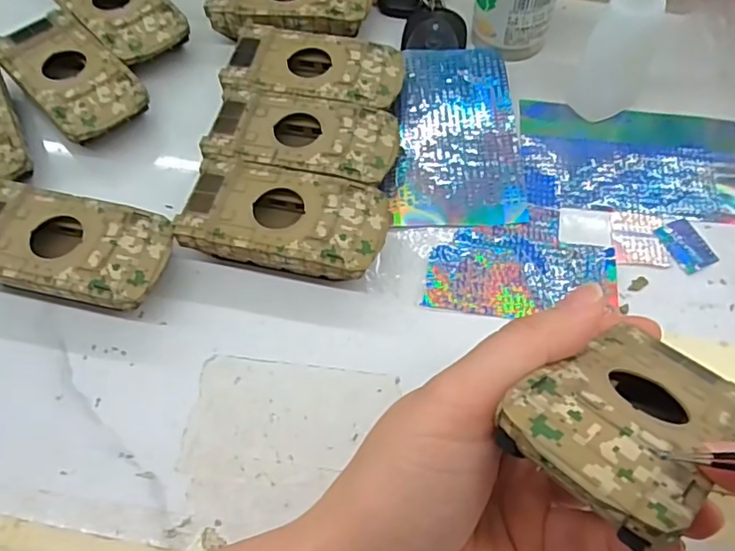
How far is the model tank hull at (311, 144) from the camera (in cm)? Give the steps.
Edges: (215, 120), (398, 152)
Real size ≈ 10.0 cm
Apparent size = √((398 − 215)² + (152 − 120)²) = 186 px
Focal length ≈ 580 px
Distance from the camera = focal length × real size / apparent size = 580 × 10.0 / 186 = 31.2 cm
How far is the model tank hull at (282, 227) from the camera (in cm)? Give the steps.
Edges: (186, 201), (385, 241)
Real size ≈ 10.1 cm
Apparent size = √((385 − 186)² + (241 − 201)²) = 203 px
Distance from the camera = focal length × real size / apparent size = 580 × 10.1 / 203 = 28.9 cm
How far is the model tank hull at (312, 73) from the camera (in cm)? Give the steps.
Edges: (230, 57), (404, 78)
Real size ≈ 10.0 cm
Apparent size = √((404 − 230)² + (78 − 57)²) = 175 px
Distance from the camera = focal length × real size / apparent size = 580 × 10.0 / 175 = 33.1 cm
